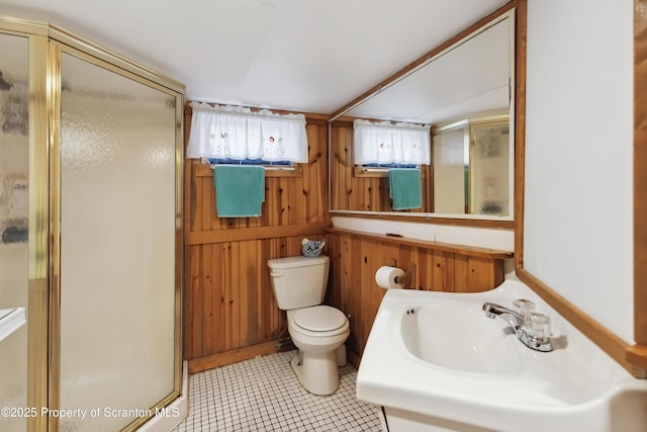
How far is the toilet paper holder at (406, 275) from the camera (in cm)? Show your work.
Edges: (410, 263), (410, 288)
True size ≈ 13.7 cm
Apparent size = 288 - 263 = 25 px
Focal length ≈ 260 px
Distance from the camera = focal length · true size / apparent size = 260 · 13.7 / 25 = 142.5 cm
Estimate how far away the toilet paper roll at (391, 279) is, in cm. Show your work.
Edges: (375, 274), (404, 274)
True size ≈ 14.7 cm
Apparent size = 404 - 375 = 29 px
Distance from the camera = focal length · true size / apparent size = 260 · 14.7 / 29 = 131.8 cm
